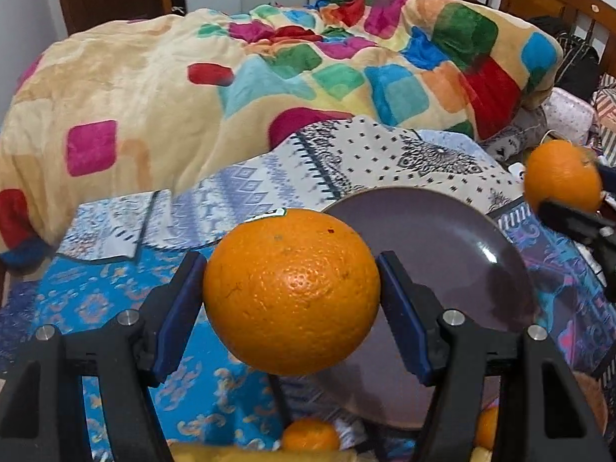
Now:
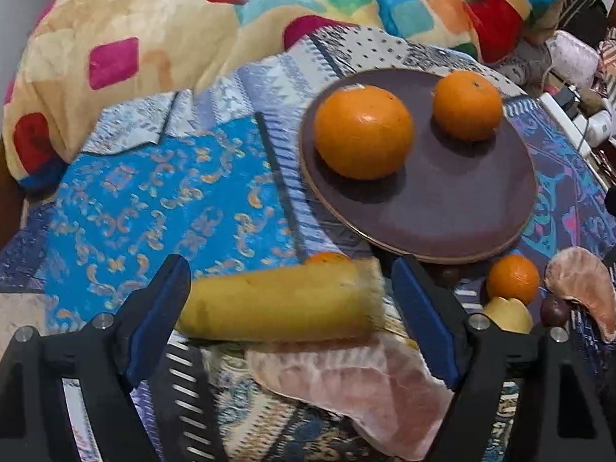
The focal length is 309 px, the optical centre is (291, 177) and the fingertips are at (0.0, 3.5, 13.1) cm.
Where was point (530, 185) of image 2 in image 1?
[528, 309]
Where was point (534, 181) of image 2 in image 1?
[532, 302]
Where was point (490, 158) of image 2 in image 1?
[485, 288]
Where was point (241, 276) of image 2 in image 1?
[219, 452]
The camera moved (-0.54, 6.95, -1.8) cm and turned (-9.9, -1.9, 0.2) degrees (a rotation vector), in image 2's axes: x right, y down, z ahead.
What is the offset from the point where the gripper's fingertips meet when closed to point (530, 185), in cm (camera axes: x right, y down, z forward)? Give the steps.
Same point in image 1: (528, 309)
Lens distortion: too large to triangulate
Estimated depth ~ 18.4 cm
Right of the camera ~ 18.3 cm
Down from the camera ~ 0.6 cm
From the fingertips = (right, down, depth) - fingertips = (18.3, 0.6, 18.4) - (0.0, 3.5, 13.1) = (18.3, -2.9, 5.3) cm
Between the fingers? no
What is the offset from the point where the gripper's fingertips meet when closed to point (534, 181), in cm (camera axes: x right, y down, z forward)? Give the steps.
Same point in image 1: (532, 302)
Lens distortion: too large to triangulate
Estimated depth ~ 18.4 cm
Right of the camera ~ 18.8 cm
Down from the camera ~ 0.3 cm
From the fingertips = (right, down, depth) - fingertips = (18.8, 0.3, 18.4) - (0.0, 3.5, 13.1) = (18.8, -3.2, 5.3) cm
Between the fingers? no
